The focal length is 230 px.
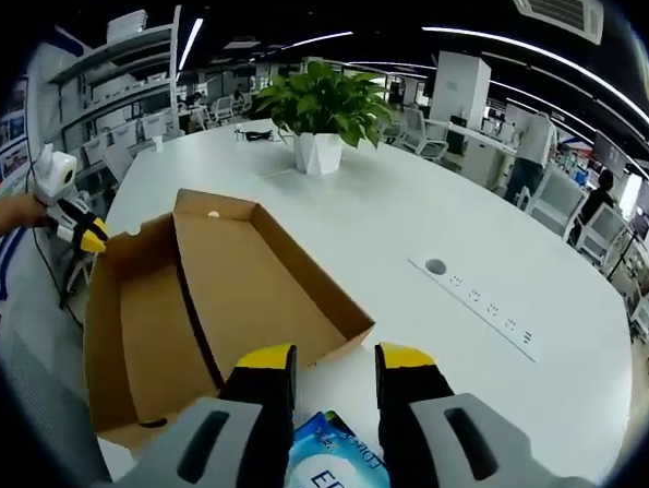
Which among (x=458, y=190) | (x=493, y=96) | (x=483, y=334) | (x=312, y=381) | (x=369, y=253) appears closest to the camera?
(x=312, y=381)

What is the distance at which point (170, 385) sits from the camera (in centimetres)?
18.5

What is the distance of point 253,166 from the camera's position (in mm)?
701

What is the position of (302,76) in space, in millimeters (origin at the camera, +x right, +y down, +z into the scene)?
(-60, -422, 469)

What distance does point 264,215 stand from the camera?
382 mm

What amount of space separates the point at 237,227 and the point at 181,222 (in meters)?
0.100

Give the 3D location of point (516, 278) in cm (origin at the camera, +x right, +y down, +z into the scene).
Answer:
(38.5, 7.0, 34.0)

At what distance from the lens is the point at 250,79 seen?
5278 mm

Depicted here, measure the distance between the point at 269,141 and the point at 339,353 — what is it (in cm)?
99.0

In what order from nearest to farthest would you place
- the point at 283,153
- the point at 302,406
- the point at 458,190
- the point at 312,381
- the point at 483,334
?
1. the point at 302,406
2. the point at 312,381
3. the point at 483,334
4. the point at 458,190
5. the point at 283,153

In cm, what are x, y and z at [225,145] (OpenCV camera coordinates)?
(-47.0, -46.0, 94.1)

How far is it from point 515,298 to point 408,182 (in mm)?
460

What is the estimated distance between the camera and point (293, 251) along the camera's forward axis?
0.323 m

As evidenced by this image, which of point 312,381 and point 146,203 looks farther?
point 146,203

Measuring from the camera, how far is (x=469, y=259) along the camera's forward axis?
38.5 cm

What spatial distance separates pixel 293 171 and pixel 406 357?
0.649m

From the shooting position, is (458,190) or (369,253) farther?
(458,190)

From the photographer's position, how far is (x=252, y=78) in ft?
17.352

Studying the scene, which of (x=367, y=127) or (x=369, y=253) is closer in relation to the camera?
(x=369, y=253)

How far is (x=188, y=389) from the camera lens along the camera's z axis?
18.8 cm

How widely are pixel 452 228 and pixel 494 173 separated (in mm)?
2886

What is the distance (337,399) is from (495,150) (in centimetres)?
309.3

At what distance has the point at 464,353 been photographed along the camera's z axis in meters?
0.237
